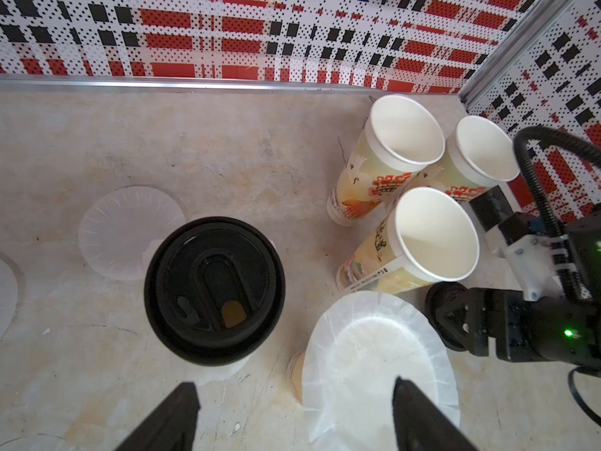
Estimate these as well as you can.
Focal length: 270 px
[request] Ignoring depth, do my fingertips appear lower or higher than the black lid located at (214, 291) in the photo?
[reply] Lower.
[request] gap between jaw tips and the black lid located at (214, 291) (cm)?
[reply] 8.8 cm.
